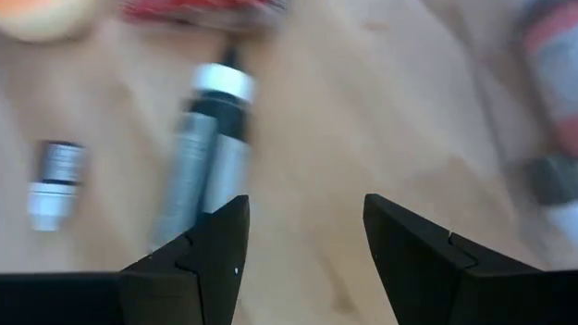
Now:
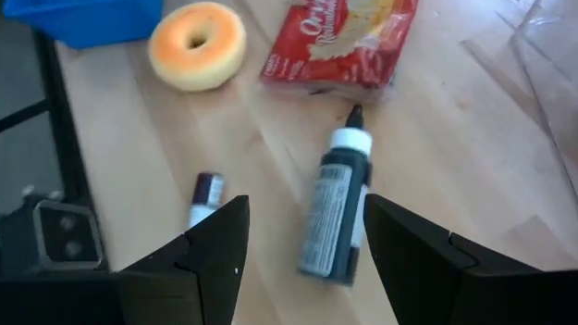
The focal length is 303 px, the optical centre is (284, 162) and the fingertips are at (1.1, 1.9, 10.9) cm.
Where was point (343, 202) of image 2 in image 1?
[203, 159]
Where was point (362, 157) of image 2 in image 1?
[229, 102]
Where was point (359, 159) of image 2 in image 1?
[224, 105]
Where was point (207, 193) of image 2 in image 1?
[52, 166]
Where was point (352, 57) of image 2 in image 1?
out of view
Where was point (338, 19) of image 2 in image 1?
out of view
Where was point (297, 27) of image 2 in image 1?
out of view
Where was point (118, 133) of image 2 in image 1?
out of view
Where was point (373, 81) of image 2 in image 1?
[246, 1]
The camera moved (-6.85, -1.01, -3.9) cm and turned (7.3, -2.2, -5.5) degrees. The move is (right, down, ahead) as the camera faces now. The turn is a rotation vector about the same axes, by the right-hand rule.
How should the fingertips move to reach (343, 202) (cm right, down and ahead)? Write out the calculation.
Same point in image 1: (203, 159)
Lens distortion: small
Corrected for the turn = (203, 159) rotated by (-7.3, 2.2, 5.5) degrees = (214, 190)
Parallax in x = 214 - 343 = -129 px
Pixels from centre = 214 - 284 = -70 px
Depth = (focal length * move right - pixels from centre * move ahead) / parallax = (303 * (-6.85) - (-70) * (-3.9)) / (-129) = (-2075.55 - 273) / (-129) = -2348.55 / (-129) = 18.2 cm
Right of the camera = (x - centre x) * depth / focal length = (343 - 284) * 18.2 / 303 = 3.5 cm
Down from the camera = (y - centre y) * depth / focal length = (202 - 162) * 18.2 / 303 = 2.4 cm
From the fingertips = (right, down, depth) - fingertips = (3.5, 2.4, 18.2) - (1.1, 1.9, 10.9) = (2.4, 0.5, 7.3) cm
Between the fingers? no
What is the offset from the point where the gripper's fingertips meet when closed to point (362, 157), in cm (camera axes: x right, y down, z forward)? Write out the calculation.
Same point in image 1: (229, 102)
Lens distortion: small
Corrected for the turn = (229, 102) rotated by (-7.3, 2.2, 5.5) degrees = (246, 137)
Parallax in x = 246 - 362 = -116 px
Pixels from centre = 246 - 284 = -38 px
Depth = (focal length * move right - pixels from centre * move ahead) / parallax = (303 * (-6.85) - (-38) * (-3.9)) / (-116) = (-2075.55 - 148.2) / (-116) = -2223.75 / (-116) = 19.2 cm
Right of the camera = (x - centre x) * depth / focal length = (362 - 284) * 19.2 / 303 = 4.9 cm
Down from the camera = (y - centre y) * depth / focal length = (157 - 162) * 19.2 / 303 = -0.3 cm
From the fingertips = (right, down, depth) - fingertips = (4.9, -0.3, 19.2) - (1.1, 1.9, 10.9) = (3.8, -2.2, 8.3) cm
Between the fingers? no
